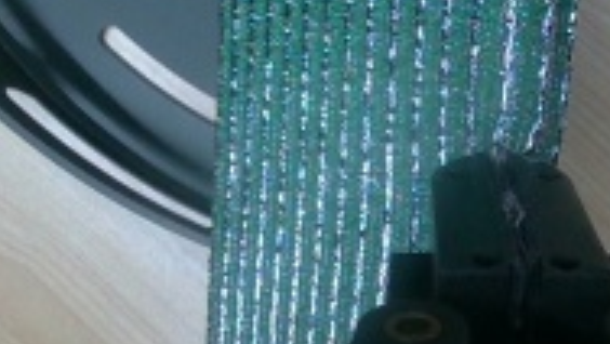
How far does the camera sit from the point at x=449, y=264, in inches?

3.1 in

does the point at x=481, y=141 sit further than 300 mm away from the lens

no

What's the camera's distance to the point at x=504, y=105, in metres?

0.110 m

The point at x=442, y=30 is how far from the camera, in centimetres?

11.7 cm

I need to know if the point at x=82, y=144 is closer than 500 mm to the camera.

yes

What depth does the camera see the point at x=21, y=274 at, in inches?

10.5 in

